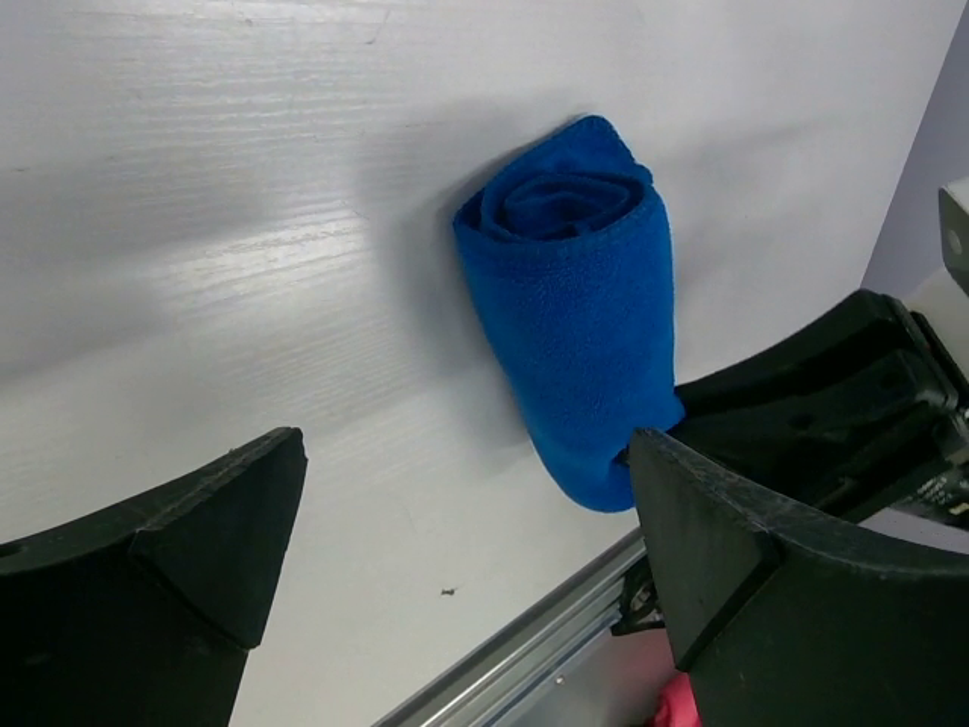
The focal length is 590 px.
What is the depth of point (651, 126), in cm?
27.3
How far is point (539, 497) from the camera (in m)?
0.349
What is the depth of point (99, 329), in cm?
15.7
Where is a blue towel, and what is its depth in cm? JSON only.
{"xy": [563, 238], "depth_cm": 20.6}
